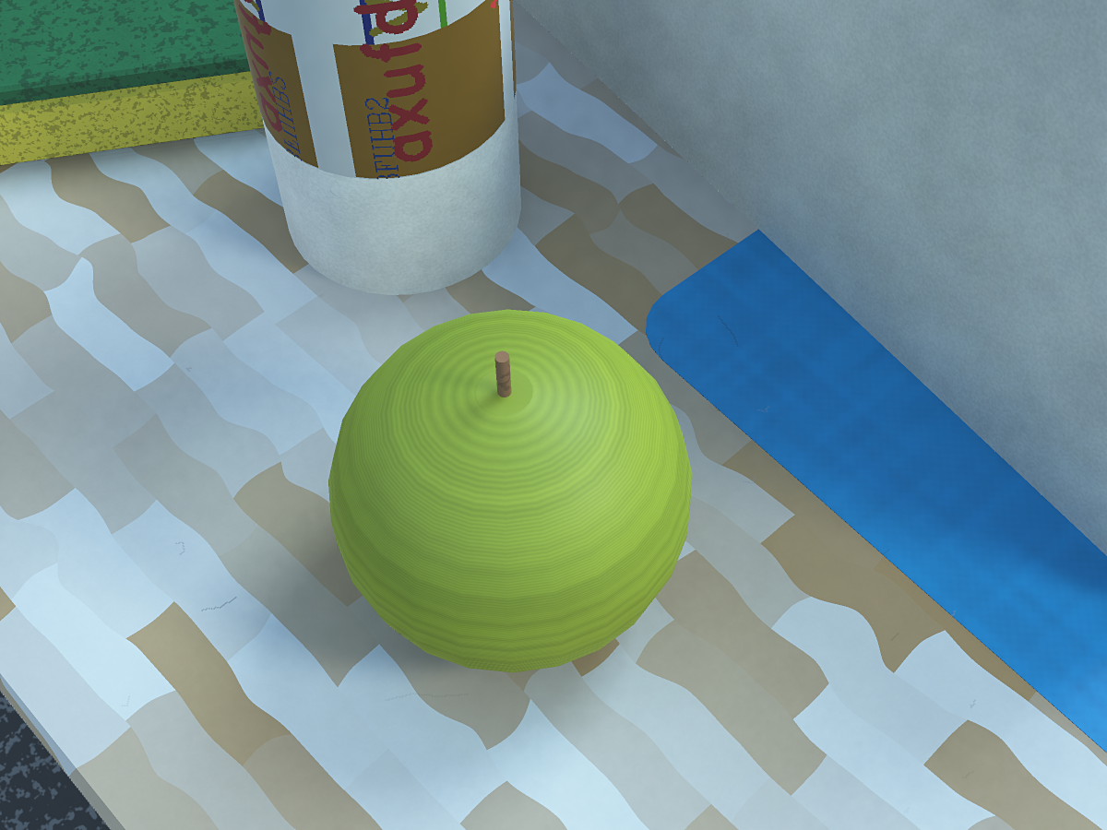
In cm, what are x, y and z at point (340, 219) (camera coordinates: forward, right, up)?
(33.2, -4.9, 4.5)

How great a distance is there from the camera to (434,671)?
29.4cm

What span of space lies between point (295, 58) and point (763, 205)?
122mm

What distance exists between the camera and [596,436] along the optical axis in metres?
0.253

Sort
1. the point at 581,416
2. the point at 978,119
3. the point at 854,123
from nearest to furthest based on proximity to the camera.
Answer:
the point at 581,416
the point at 978,119
the point at 854,123

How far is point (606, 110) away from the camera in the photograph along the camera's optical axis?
388 millimetres

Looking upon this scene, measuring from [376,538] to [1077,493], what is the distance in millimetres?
151

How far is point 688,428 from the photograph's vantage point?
1.076ft

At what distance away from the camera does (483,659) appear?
264 millimetres

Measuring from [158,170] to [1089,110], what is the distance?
235 mm

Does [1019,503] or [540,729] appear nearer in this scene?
[540,729]

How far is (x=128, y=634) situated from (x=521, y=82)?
0.185 metres

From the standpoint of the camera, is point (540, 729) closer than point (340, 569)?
Yes

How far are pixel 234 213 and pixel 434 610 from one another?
154 mm

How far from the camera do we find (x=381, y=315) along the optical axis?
34.8 cm

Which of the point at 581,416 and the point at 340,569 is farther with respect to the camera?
the point at 340,569

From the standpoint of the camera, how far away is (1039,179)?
26.8 cm

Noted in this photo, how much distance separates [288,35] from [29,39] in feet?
0.370

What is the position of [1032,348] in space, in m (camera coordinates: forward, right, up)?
(0.294, 0.098, 0.014)

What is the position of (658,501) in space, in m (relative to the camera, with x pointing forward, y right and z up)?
(0.259, 0.019, -0.016)

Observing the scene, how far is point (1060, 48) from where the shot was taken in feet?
0.813

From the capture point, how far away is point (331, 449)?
326mm

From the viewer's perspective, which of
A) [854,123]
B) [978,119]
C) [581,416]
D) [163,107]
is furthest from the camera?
[163,107]
